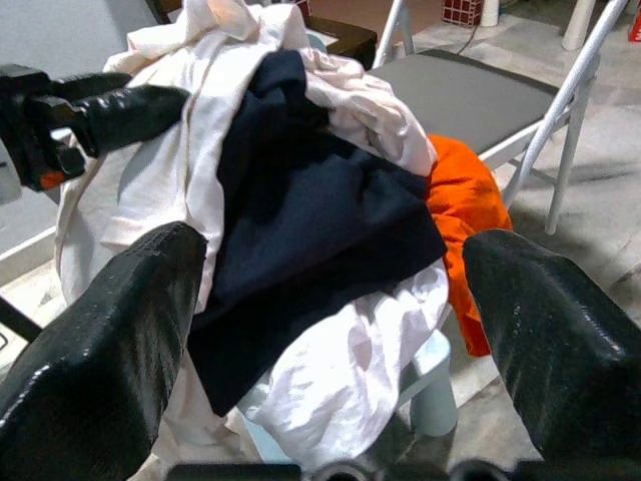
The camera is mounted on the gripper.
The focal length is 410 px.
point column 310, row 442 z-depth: 22.8 cm.
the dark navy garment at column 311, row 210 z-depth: 24.3 cm.
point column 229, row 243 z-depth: 24.2 cm.
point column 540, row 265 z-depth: 7.3 cm.
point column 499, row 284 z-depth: 8.5 cm.
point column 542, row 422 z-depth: 7.0 cm.
